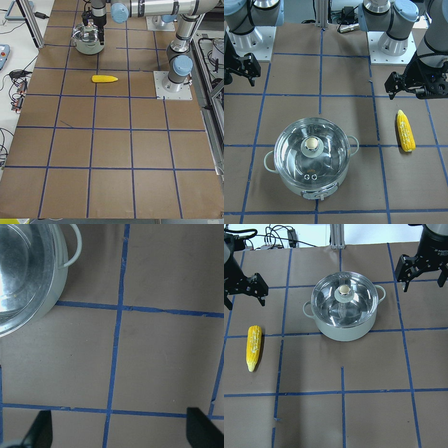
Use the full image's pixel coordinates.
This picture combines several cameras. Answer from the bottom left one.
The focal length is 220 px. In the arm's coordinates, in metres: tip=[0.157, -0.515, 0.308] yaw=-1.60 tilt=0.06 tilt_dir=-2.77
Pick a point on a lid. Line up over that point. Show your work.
Lid: pixel (0, 281)
Spot straight below the gripper: (103, 336)
Error right in the picture ≈ -0.179 m
Error up in the picture ≈ 0.113 m
Picture right, in the arm's axes = (cos(yaw), sin(yaw)) = (cos(-1.60), sin(-1.60)) = (-0.029, -1.000)
Picture up, in the arm's axes = (-sin(yaw), cos(yaw)) = (1.000, -0.029)
Move = error right × picture right + error up × picture up = -0.179 × (-0.029, -1.000) + 0.113 × (1.000, -0.029) = (0.118, 0.176) m
Target = tip + move = (0.157, -0.515) + (0.118, 0.176) = (0.275, -0.339) m
Length of the move = √(0.118² + 0.176²) = 0.212 m
Lined up already (within 0.02 m)? 0.212 ≥ 0.02, so no
